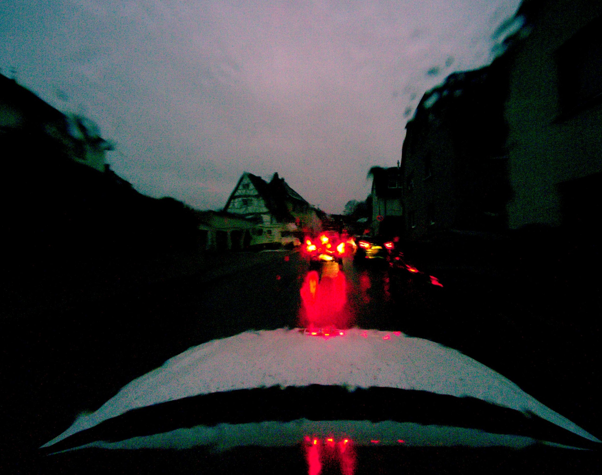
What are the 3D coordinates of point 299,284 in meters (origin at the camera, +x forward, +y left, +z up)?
(7.94, 0.06, -1.47)

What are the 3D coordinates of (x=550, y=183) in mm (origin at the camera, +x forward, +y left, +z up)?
(5094, -5394, 1154)

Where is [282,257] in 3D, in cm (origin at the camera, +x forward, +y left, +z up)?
(1663, 123, -136)

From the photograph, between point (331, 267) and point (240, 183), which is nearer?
point (331, 267)

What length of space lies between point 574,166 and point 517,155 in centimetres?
160

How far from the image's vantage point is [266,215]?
36081mm

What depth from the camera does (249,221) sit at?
105ft

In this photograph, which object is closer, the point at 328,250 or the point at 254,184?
the point at 328,250

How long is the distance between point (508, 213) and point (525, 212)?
52 cm

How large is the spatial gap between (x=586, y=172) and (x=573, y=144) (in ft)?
2.07

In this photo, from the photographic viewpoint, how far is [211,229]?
23.6 meters

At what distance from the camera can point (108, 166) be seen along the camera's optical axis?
5.93m

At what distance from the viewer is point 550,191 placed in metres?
5.10

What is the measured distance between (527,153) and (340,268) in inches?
304

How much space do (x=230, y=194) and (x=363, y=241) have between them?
2859 centimetres

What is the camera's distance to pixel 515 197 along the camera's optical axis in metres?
6.11

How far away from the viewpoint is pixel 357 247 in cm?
1315

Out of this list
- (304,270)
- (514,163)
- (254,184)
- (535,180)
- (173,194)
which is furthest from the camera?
(254,184)

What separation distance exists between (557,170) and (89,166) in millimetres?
10280

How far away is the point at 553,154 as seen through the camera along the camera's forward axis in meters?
5.01

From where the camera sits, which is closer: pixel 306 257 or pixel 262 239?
pixel 306 257

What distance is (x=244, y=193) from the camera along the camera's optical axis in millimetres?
37004

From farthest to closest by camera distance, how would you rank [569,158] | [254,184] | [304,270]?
[254,184]
[304,270]
[569,158]
